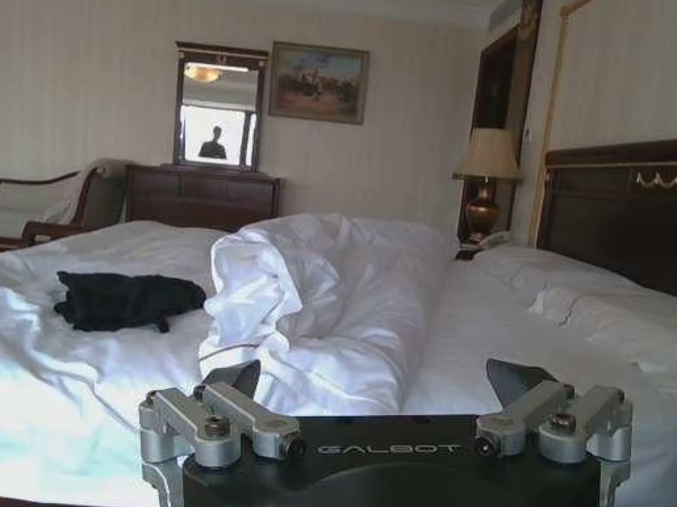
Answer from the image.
the surface at (249,158) distance to camera: 4.4 meters
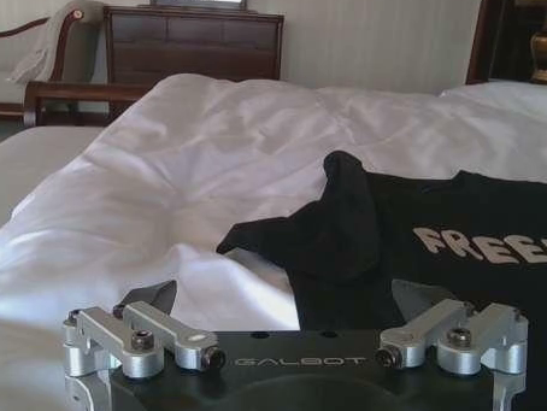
the surface at (98,286) distance to camera: 0.4 meters
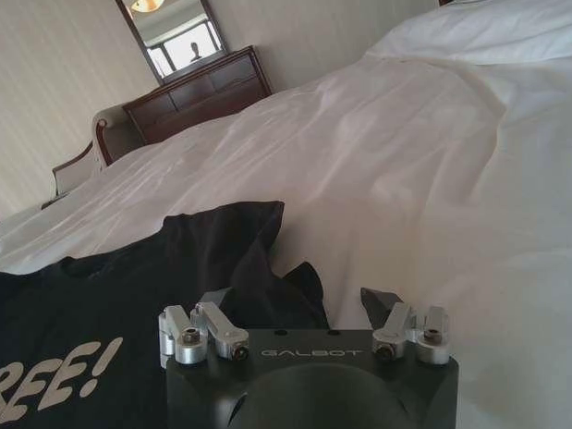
the surface at (152,178) distance to camera: 0.8 meters
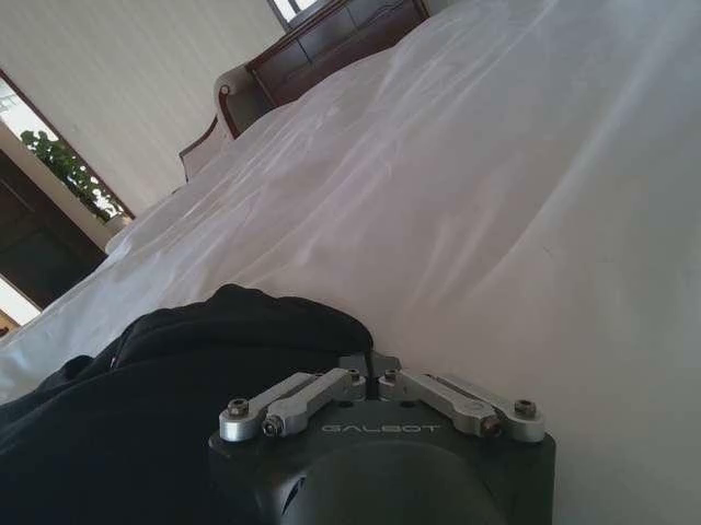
the surface at (253,200) distance to camera: 0.5 meters
